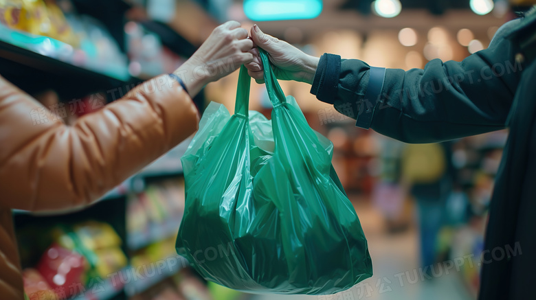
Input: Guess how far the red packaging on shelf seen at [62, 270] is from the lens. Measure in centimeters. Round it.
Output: 105 cm
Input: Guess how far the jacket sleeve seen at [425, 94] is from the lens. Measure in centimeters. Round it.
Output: 81 cm
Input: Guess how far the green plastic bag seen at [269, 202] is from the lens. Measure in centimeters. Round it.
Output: 75 cm
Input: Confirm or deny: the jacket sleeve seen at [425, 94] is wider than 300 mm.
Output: No
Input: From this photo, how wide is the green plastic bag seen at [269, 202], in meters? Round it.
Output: 0.30 m
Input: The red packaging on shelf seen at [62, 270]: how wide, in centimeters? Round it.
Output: 13 cm
